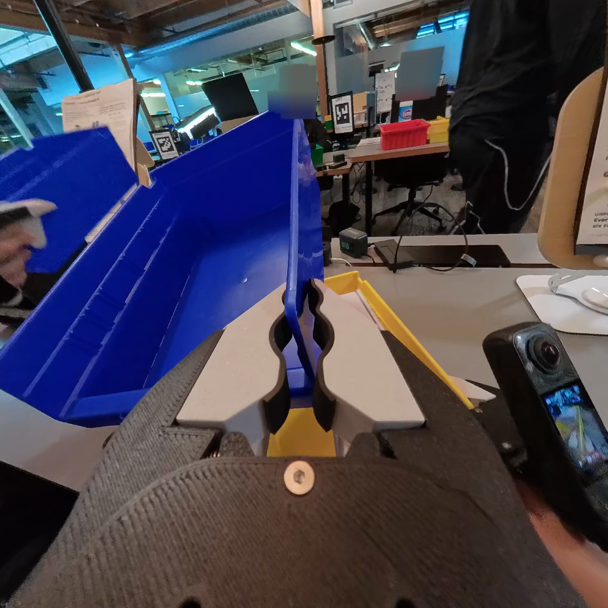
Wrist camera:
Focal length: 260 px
What is the depth value of the spot at <565, 134>?
Options: 23.0 inches | 12.4 inches | 6.7 inches | 3.6 inches
12.4 inches

Which is nearer in depth, the spot at <526, 460> or the spot at <482, 393>?
Options: the spot at <526, 460> | the spot at <482, 393>
the spot at <526, 460>

the depth at the spot at <402, 295>?
Options: 6.9 inches | 12.2 inches | 21.5 inches | 3.9 inches
21.5 inches

What's farther from the viewpoint: the spot at <426, 153> or the spot at <481, 62>?
Options: the spot at <481, 62> | the spot at <426, 153>
the spot at <426, 153>

